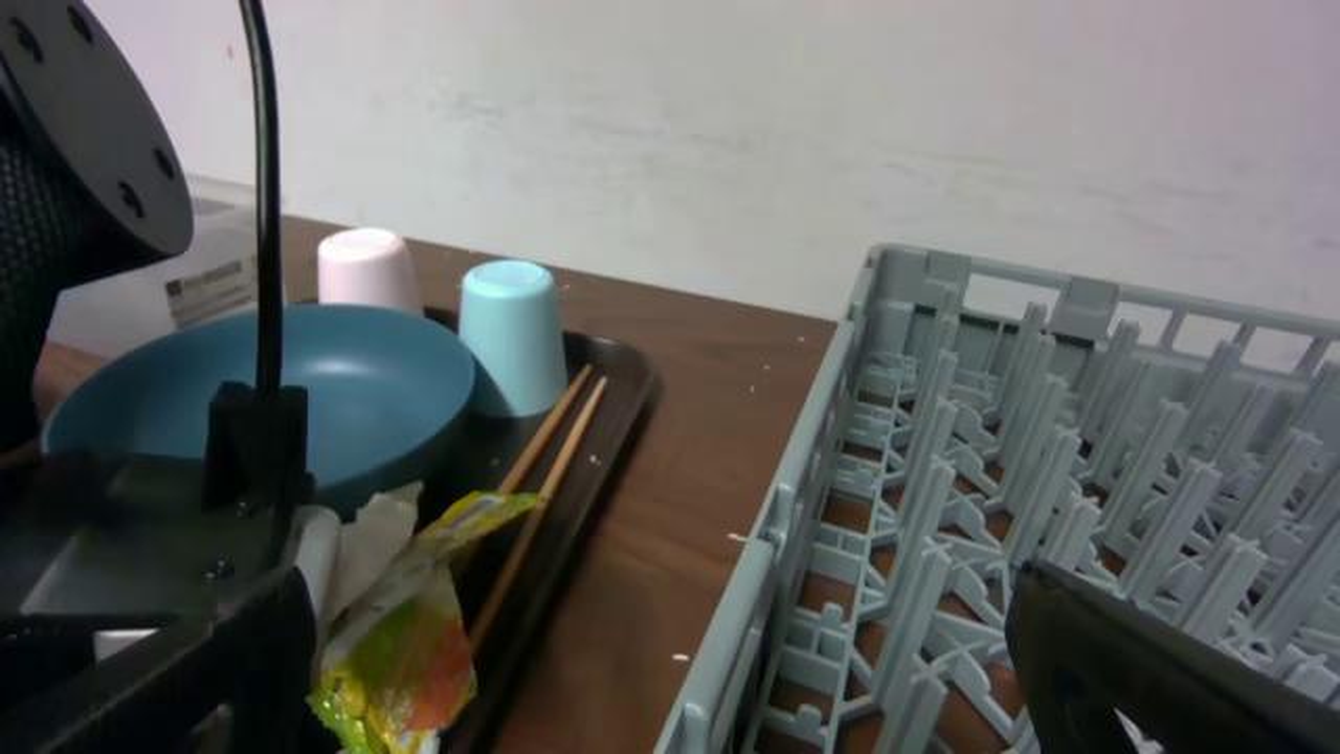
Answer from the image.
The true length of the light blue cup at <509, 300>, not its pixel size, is 98 millimetres.
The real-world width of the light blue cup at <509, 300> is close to 59 millimetres.
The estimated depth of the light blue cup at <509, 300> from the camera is 399 millimetres.
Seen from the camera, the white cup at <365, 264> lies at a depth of 440 millimetres.
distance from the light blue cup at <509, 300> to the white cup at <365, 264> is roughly 115 millimetres
